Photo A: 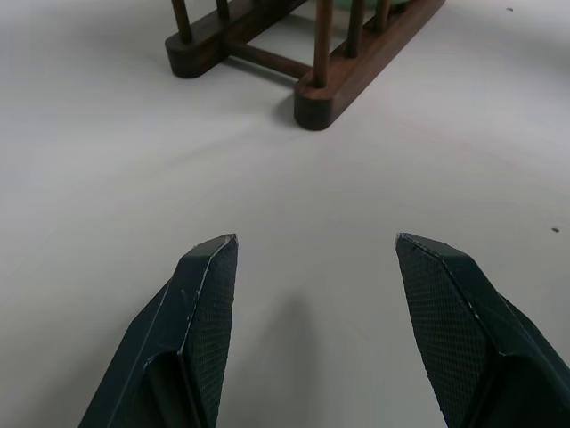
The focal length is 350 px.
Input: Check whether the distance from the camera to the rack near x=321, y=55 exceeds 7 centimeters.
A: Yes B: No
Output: A
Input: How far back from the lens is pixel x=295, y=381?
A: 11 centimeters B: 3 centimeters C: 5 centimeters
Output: A
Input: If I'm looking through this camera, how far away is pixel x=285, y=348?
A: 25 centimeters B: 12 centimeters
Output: B
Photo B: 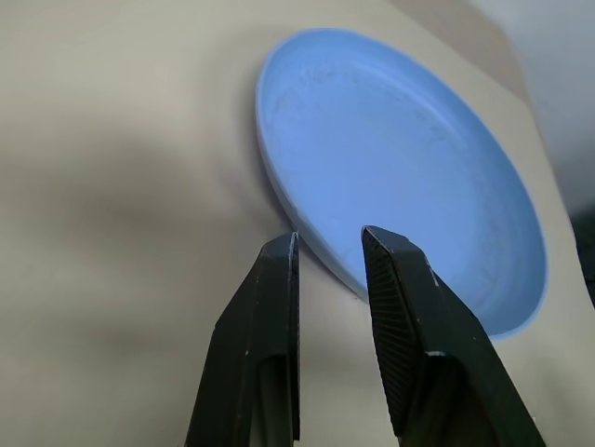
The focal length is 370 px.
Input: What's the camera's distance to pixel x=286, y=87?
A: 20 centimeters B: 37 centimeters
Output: A
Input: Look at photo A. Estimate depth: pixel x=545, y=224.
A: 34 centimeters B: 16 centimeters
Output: B
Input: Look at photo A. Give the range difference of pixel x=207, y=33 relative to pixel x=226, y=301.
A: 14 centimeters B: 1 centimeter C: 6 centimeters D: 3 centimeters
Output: A
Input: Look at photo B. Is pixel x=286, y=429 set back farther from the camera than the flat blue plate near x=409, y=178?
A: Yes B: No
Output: B
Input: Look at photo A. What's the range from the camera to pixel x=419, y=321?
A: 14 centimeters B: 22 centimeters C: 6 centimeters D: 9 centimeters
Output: D
